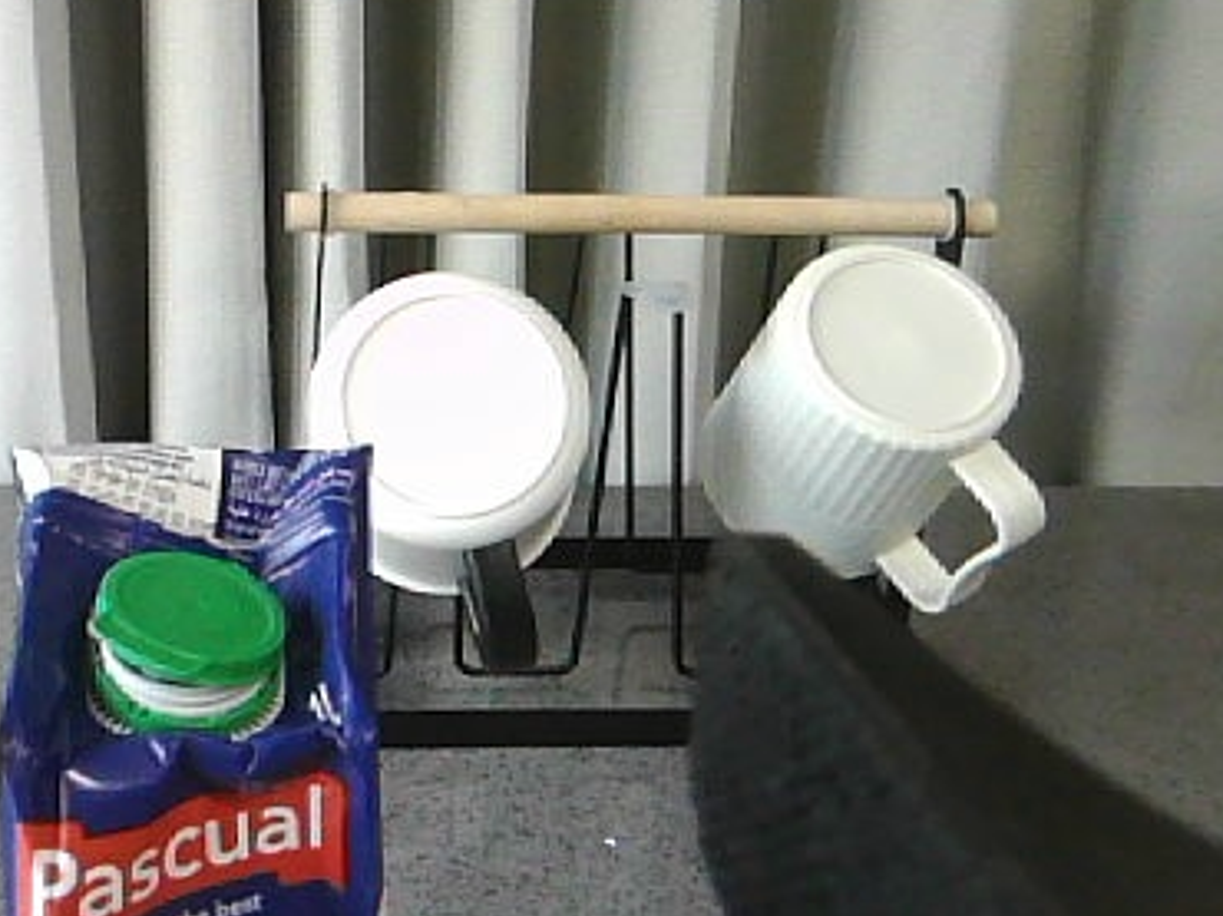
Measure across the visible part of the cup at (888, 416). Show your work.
Actual size ≈ 9.0 cm
Endpoints: (746, 356), (1026, 475)
Size in pixels = √((1026 − 746)² + (475 − 356)²) = 304 px
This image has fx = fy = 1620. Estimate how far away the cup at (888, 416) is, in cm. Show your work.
Distance = focal length × actual size / size in pixels = 1620 × 9.0 / 304 = 48.0 cm
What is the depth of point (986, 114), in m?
0.680
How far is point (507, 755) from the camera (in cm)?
54.0
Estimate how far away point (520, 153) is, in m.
0.687
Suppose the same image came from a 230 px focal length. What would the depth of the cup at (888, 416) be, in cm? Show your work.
Distance = focal length × actual size / size in pixels = 230 × 9.0 / 304 = 6.8 cm
